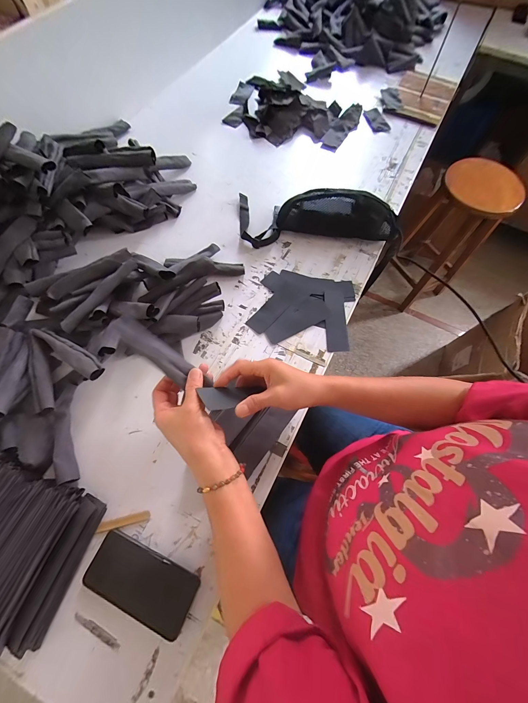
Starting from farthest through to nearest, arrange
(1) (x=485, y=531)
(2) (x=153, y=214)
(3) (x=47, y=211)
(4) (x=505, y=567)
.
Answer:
(2) (x=153, y=214) > (3) (x=47, y=211) > (1) (x=485, y=531) > (4) (x=505, y=567)

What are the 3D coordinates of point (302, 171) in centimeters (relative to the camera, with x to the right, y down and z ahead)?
(12.5, -57.6, 87.7)

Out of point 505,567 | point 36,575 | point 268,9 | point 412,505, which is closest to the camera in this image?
point 505,567

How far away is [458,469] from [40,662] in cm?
59.5

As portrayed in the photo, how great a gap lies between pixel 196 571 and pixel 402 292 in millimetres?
1625

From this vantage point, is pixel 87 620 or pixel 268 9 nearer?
pixel 87 620

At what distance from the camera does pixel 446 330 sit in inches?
59.10

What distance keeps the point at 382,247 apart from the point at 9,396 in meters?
0.838

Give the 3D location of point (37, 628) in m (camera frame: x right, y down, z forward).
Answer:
(-0.320, 0.391, 0.383)

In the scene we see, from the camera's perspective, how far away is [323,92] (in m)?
0.958

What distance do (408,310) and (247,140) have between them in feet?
3.876

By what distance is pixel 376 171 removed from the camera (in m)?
0.817

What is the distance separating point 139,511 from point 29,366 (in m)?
0.333

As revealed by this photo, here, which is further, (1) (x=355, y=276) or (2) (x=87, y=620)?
(1) (x=355, y=276)

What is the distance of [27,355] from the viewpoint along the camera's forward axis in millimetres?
512

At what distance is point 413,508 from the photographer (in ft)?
0.805

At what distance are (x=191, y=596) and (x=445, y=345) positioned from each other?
152.9 centimetres

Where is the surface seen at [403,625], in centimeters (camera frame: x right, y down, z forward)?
(9.5, 18.6, 18.3)

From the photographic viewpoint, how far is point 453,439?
0.926 feet

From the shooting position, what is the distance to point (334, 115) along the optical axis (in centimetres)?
88.2

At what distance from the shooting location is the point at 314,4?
3.495ft

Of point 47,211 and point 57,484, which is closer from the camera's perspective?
point 57,484

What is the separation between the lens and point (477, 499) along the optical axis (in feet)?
0.710
